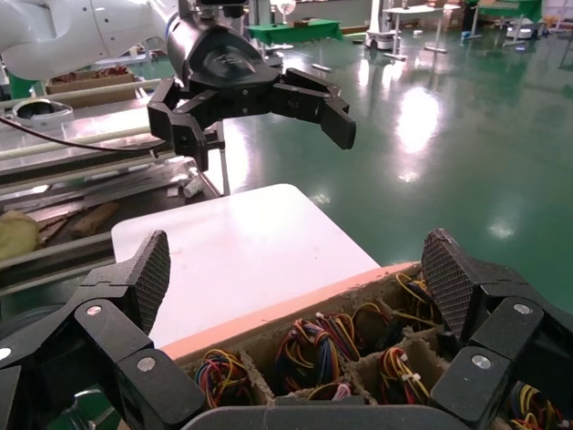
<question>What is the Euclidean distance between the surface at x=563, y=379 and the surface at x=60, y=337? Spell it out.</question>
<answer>Twelve centimetres.</answer>
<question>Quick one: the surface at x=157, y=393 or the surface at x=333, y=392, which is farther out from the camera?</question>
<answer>The surface at x=333, y=392.</answer>
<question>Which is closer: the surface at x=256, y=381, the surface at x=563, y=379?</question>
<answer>The surface at x=563, y=379.</answer>
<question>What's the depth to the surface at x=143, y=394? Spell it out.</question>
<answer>Seven centimetres.</answer>
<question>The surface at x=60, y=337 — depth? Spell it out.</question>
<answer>Nine centimetres.</answer>
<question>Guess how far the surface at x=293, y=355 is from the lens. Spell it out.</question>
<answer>Forty-six centimetres.</answer>
